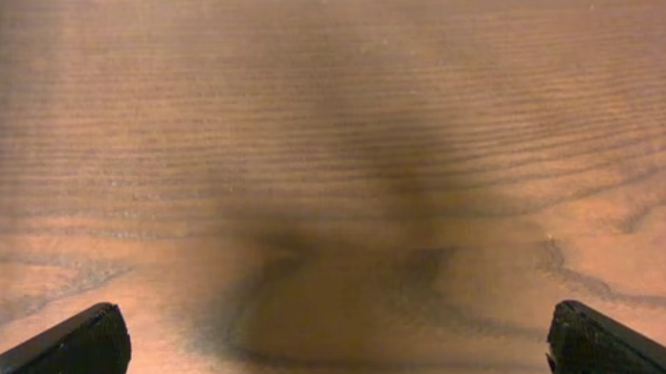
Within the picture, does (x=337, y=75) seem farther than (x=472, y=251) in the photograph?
Yes

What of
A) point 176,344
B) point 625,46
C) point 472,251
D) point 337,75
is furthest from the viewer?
point 625,46

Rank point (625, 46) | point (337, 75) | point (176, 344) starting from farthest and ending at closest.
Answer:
point (625, 46) → point (337, 75) → point (176, 344)

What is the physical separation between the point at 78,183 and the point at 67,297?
0.055 metres

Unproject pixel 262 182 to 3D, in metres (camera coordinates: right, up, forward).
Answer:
(-0.036, 0.003, 0.232)

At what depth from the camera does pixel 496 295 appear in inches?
8.82

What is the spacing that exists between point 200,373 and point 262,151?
110mm

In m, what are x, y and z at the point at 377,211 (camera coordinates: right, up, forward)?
(0.023, -0.012, 0.233)

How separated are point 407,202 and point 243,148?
0.091 m

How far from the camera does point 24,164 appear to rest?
22.0cm

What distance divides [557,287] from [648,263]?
0.186ft

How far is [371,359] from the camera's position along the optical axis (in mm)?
206

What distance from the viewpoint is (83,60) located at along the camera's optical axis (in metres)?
0.246

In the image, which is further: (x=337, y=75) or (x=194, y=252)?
(x=337, y=75)

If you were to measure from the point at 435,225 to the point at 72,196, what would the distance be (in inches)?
7.16

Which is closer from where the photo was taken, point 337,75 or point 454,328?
point 454,328

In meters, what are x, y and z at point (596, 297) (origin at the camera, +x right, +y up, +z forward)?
(0.134, -0.056, 0.230)

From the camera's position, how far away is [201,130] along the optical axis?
239 millimetres

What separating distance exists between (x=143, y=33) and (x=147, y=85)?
3.6 cm

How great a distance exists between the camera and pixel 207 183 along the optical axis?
228 millimetres

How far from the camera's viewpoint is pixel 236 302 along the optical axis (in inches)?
8.20

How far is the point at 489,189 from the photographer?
246 millimetres

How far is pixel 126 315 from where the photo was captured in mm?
200
